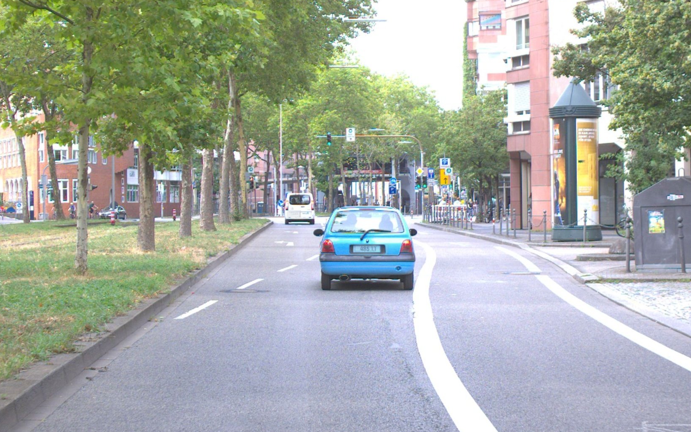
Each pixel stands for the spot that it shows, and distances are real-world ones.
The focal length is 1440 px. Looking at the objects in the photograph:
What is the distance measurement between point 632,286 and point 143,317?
1133 centimetres

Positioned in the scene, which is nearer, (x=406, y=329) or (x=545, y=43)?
(x=406, y=329)

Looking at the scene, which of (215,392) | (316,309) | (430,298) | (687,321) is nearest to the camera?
(215,392)

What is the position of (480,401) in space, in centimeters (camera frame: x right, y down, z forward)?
(101, 139, 1086)

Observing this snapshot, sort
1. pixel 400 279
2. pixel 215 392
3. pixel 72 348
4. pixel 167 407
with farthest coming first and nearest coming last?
pixel 400 279, pixel 72 348, pixel 215 392, pixel 167 407

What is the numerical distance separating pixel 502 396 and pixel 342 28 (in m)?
57.0

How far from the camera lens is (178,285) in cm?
2194

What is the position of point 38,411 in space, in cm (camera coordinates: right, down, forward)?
(-212, 135, 998)

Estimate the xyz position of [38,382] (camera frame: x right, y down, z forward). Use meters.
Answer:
(-2.29, 1.23, 10.73)

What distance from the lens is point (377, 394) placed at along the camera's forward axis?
1116 cm

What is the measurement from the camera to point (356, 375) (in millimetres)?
12443

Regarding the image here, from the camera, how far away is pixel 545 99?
5936cm

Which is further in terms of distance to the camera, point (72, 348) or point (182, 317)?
point (182, 317)

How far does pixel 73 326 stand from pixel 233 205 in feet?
170

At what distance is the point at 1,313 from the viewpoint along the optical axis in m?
16.1

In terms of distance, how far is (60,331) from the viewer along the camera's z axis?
1375 cm

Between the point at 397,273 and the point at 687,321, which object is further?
the point at 397,273

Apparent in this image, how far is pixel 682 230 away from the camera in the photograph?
27360 millimetres

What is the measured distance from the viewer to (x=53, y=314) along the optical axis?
1559 centimetres

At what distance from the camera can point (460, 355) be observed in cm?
1427

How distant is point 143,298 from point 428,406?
27.0 feet

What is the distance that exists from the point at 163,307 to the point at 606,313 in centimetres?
595

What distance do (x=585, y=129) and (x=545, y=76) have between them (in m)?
13.2
